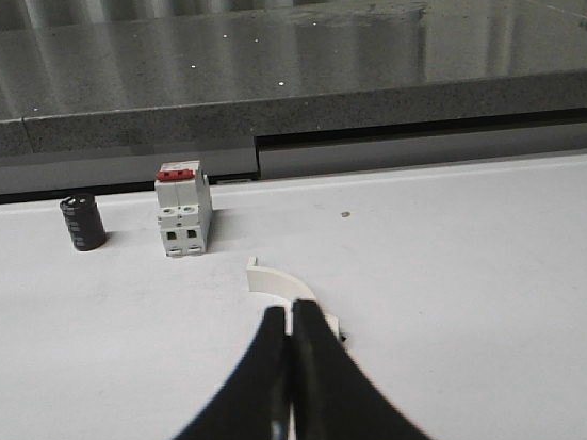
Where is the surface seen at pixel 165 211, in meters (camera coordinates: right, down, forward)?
(-0.110, -0.007, 0.452)

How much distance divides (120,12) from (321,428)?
1160 mm

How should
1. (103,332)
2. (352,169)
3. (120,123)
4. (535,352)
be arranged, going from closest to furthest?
1. (535,352)
2. (103,332)
3. (120,123)
4. (352,169)

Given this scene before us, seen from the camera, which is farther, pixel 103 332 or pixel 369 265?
pixel 369 265

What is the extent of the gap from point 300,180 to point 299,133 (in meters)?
0.05

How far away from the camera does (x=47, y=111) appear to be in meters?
0.54

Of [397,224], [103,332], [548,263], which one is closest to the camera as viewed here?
[103,332]

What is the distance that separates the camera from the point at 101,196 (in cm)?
57.5

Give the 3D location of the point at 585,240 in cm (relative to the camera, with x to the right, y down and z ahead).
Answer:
(24.0, 1.6, 44.0)

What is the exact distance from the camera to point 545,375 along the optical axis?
0.33m

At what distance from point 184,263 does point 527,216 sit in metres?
0.31

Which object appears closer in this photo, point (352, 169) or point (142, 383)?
point (142, 383)

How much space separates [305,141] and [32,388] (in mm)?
347

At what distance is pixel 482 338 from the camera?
355 millimetres

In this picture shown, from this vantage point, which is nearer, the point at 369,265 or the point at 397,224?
the point at 369,265

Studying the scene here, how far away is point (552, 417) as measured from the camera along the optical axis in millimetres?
300

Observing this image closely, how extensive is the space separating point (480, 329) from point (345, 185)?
234 millimetres

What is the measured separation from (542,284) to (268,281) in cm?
20.4

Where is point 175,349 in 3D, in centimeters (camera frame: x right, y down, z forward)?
(-8.2, 9.0, 36.7)

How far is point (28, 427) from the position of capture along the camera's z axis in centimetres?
32.1

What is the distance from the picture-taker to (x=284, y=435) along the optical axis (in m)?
0.07

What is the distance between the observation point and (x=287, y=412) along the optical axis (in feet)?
0.27

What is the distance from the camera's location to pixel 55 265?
0.47 meters
